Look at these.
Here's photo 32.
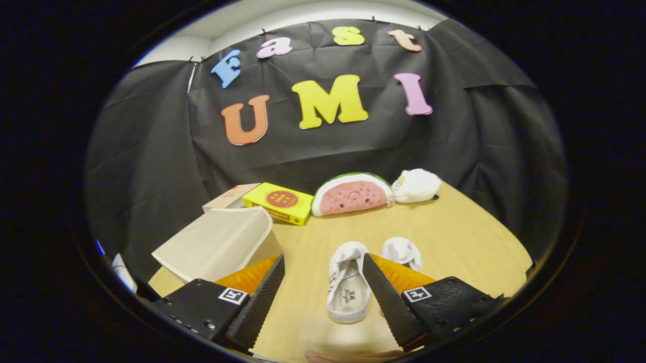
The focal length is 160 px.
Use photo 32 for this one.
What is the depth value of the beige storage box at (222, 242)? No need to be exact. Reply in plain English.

About 8 in.

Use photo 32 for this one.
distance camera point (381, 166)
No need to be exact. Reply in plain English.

About 33 in.

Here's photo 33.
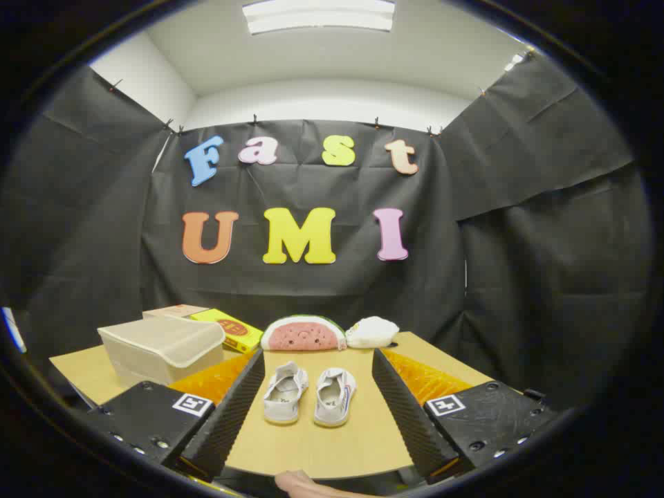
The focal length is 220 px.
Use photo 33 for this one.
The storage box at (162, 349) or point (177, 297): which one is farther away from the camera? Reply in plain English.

It's point (177, 297).

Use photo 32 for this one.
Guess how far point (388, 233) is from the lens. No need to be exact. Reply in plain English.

Looks like 17 in.

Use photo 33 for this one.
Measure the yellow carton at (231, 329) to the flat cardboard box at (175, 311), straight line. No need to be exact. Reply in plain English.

Looks like 10 in.

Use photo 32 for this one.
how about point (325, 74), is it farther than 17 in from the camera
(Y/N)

Y.

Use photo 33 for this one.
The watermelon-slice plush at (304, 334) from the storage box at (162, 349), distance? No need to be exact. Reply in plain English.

About 19 in.

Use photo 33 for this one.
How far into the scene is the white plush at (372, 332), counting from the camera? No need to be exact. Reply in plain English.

The camera is 28 in from the white plush at (372, 332).

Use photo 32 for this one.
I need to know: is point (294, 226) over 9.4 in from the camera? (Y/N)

Y.

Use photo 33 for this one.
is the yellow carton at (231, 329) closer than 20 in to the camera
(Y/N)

N.

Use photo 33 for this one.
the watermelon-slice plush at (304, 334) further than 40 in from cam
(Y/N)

N.

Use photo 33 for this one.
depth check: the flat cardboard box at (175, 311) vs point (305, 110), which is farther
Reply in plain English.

Point (305, 110) is farther.

